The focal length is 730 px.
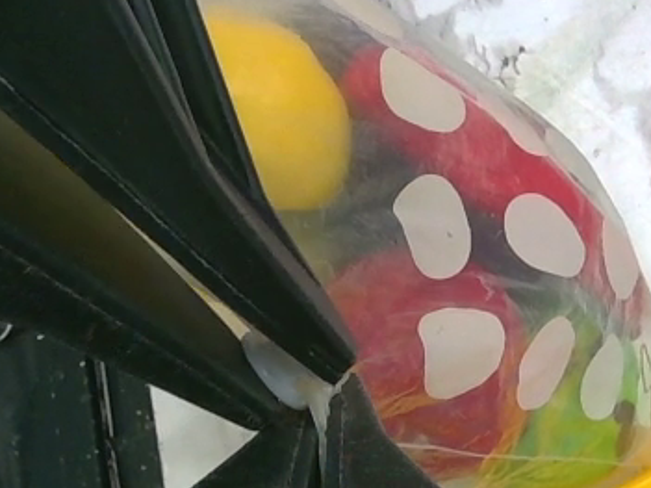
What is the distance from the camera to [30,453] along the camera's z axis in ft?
1.215

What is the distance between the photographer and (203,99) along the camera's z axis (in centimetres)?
10.7

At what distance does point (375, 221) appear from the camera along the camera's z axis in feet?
0.598

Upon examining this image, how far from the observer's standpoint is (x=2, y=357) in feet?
1.263

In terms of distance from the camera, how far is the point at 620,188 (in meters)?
0.343

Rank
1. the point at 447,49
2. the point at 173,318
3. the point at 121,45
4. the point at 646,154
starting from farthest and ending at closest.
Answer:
the point at 447,49 > the point at 646,154 > the point at 173,318 > the point at 121,45

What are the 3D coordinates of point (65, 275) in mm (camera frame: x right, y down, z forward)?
(-28, 4, 81)

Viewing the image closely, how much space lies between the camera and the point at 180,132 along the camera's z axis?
0.079 m

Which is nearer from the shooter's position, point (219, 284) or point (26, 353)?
point (219, 284)

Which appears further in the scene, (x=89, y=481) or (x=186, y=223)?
(x=89, y=481)

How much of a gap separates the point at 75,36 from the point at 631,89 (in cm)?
33.8

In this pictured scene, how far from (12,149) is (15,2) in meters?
0.024

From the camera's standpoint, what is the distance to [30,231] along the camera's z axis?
7.8 cm

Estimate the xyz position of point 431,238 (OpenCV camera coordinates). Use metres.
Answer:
(0.028, -0.001, 0.192)

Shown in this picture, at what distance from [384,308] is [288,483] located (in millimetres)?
93

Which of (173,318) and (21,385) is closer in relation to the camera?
(173,318)

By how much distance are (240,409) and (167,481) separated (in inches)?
10.79

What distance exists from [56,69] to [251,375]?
2.02 inches

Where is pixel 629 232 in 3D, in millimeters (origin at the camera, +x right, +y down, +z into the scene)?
(144, -5, 337)

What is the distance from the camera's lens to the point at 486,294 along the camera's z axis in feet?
0.659

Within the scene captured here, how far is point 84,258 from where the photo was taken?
84mm

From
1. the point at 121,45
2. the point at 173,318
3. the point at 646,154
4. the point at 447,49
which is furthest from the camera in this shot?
the point at 447,49
